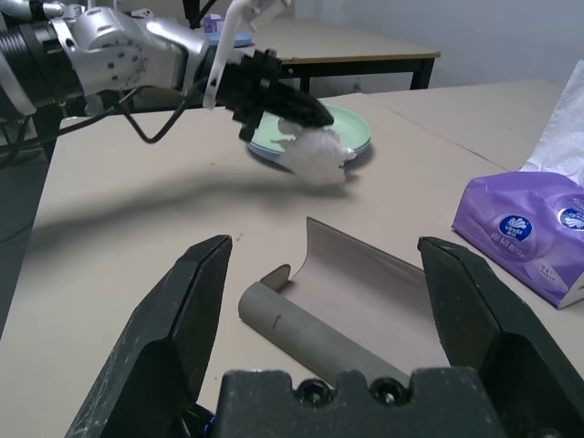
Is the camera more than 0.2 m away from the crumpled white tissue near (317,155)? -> Yes.
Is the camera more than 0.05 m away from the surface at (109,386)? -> Yes.
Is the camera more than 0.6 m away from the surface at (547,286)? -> No.
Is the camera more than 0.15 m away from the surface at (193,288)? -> No.
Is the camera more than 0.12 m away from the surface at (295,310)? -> Yes.
